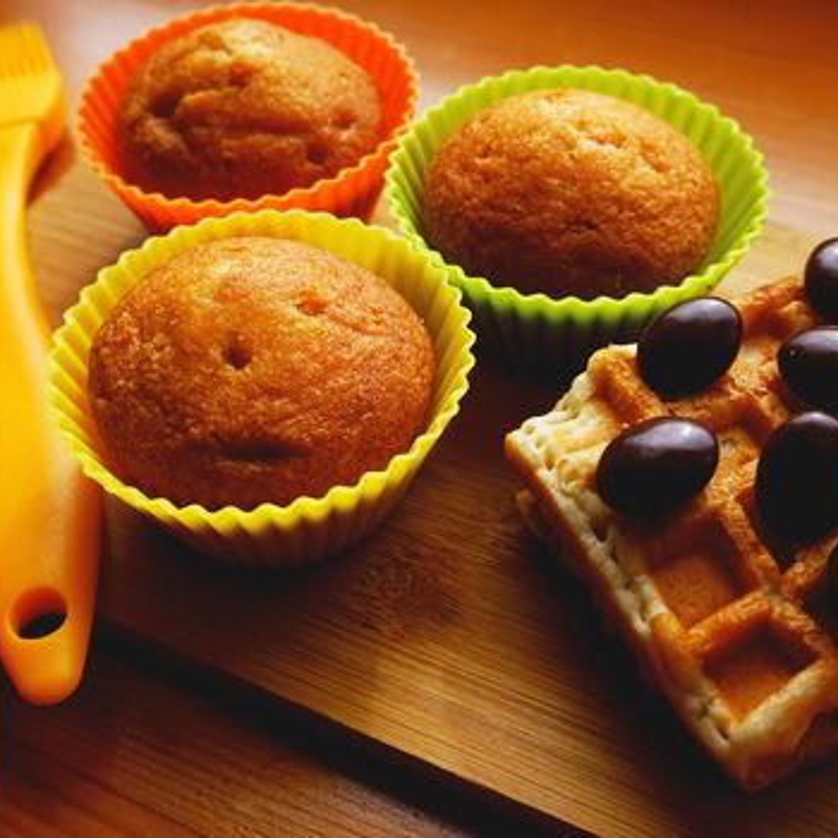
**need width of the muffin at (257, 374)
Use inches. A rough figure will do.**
Around 2 in, I'd say.

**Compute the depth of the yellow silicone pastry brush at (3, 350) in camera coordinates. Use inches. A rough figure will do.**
It's roughly 11 in from the lens.

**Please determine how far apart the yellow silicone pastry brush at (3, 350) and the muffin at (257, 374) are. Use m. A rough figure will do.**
Estimated: 0.06 m.

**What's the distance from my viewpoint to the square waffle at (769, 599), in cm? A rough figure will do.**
That's 24 cm.

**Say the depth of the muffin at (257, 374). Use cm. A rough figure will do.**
25 cm, roughly.

